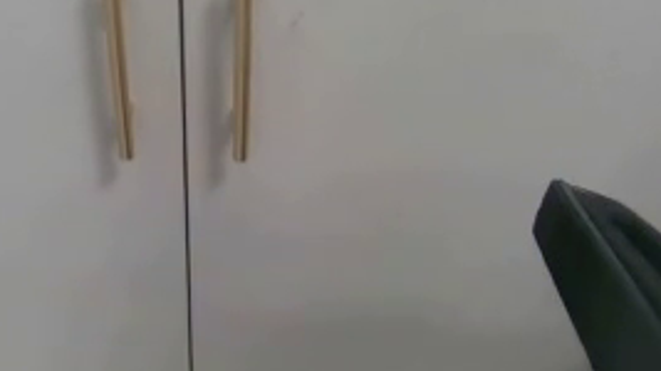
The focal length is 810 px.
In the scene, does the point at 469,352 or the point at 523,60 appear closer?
the point at 523,60

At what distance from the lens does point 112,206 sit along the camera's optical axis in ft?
1.90

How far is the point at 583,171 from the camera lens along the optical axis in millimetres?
606

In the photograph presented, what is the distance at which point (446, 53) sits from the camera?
20.78 inches

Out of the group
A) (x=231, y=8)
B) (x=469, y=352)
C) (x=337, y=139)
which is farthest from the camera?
(x=469, y=352)

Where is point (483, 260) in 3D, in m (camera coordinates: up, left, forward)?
(-0.059, -0.115, 0.656)

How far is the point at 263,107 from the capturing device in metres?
0.54

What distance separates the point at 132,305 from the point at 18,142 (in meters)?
0.18

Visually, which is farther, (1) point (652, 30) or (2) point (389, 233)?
(2) point (389, 233)

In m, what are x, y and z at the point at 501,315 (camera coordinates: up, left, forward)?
(-0.109, -0.138, 0.704)

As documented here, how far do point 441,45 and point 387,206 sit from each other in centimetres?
13.4

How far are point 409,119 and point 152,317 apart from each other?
0.899ft

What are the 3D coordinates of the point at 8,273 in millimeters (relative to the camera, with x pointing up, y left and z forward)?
(-69, 258, 613)

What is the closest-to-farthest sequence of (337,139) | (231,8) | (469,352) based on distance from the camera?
1. (231,8)
2. (337,139)
3. (469,352)

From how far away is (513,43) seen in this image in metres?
0.53

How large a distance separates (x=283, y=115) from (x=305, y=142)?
2.9 centimetres

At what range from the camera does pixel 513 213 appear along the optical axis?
62.6 cm

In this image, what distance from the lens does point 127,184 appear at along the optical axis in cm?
56.8

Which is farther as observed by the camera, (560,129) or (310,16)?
(560,129)

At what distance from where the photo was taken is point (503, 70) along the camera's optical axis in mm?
541

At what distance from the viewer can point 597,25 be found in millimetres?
529

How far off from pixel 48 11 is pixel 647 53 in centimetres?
36.8

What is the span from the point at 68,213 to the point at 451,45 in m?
0.29
